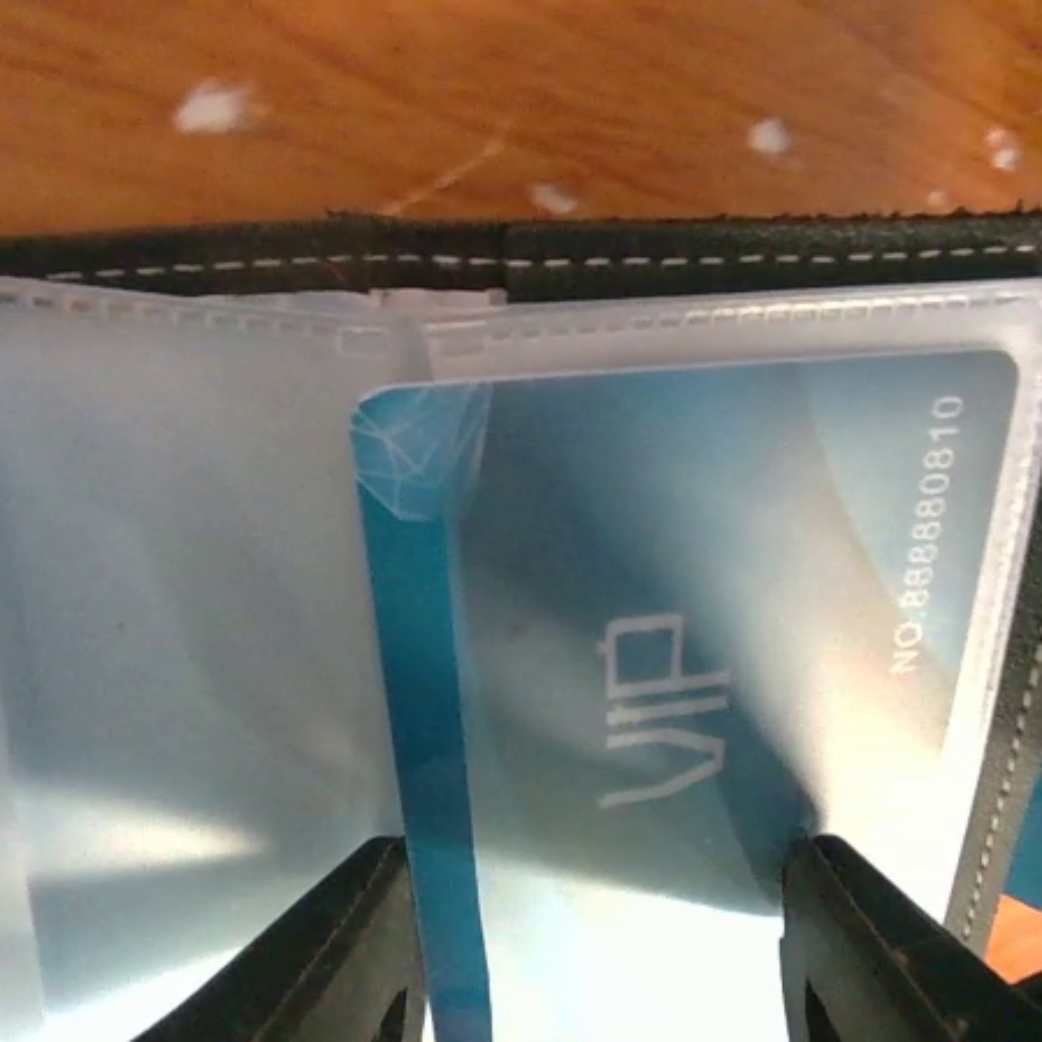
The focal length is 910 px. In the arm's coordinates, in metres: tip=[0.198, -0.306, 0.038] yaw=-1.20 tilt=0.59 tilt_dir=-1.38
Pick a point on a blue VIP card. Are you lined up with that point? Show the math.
Blue VIP card: pixel (667, 697)
Spot straight below the gripper: (601, 892)
Gap right in the picture ≈ 0.006 m
Gap up in the picture ≈ 0.024 m
Picture right, in the arm's axes = (cos(yaw), sin(yaw)) = (cos(-1.20), sin(-1.20)) = (0.362, -0.932)
Picture up, in the arm's axes = (-sin(yaw), cos(yaw)) = (0.932, 0.362)
Move = gap right * picture right + gap up * picture up = 0.006 * (0.362, -0.932) + 0.024 * (0.932, 0.362) = (0.025, 0.003) m
Goal = tip + move = (0.198, -0.306) + (0.025, 0.003) = (0.223, -0.303) m
Distance to move = sqrt(0.025^2 + 0.003^2) = 0.025 m
Lined up (within 0.02 m)? 0.025 >= 0.02, so no
